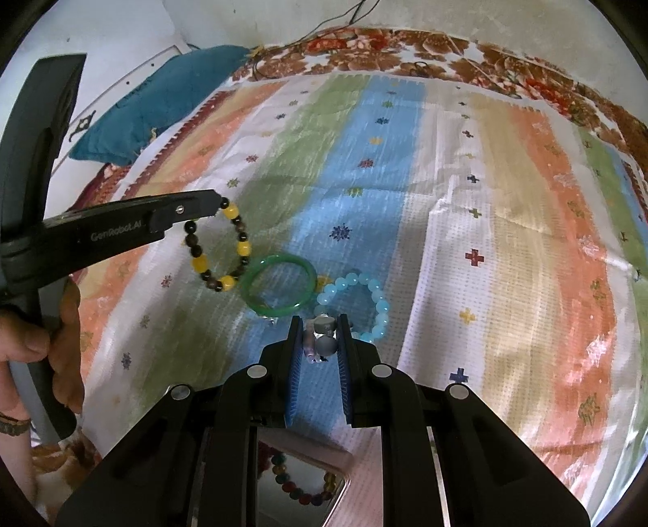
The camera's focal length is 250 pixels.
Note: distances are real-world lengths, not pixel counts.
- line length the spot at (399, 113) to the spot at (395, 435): 448 mm.
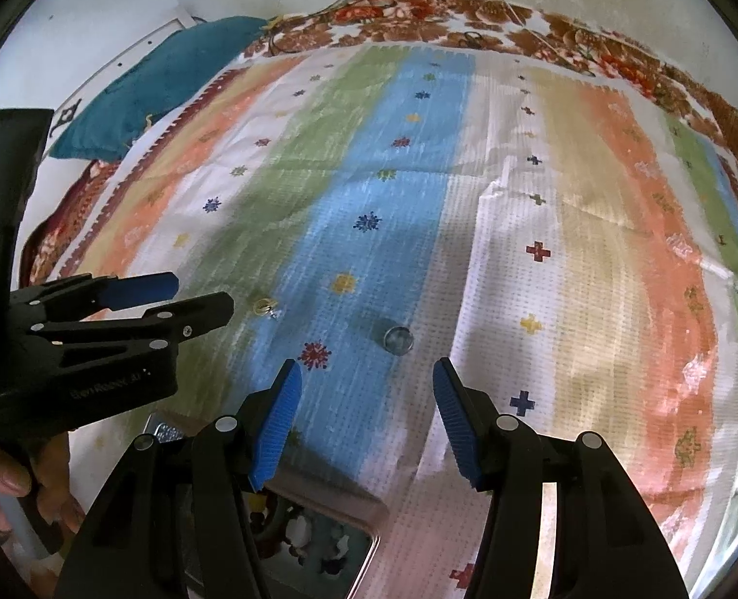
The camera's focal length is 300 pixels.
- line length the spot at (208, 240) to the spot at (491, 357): 276 mm.
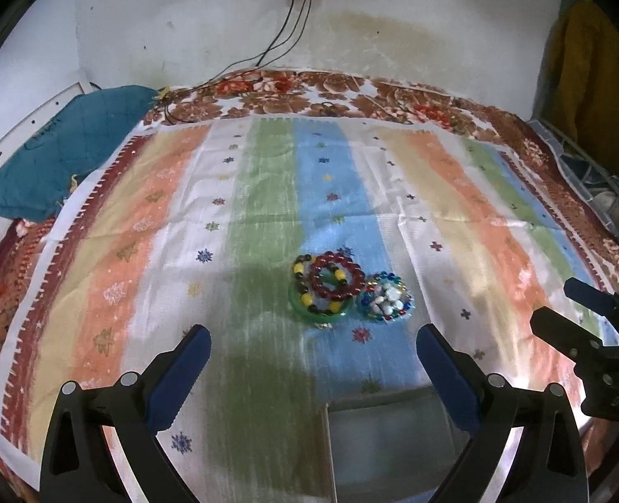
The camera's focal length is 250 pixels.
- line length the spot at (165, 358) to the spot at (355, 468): 202 mm.
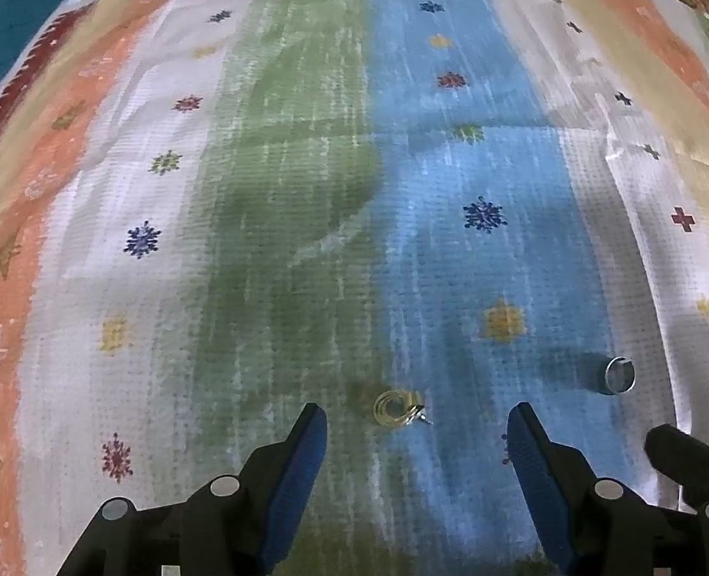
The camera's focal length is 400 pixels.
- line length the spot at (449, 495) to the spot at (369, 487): 33 mm.
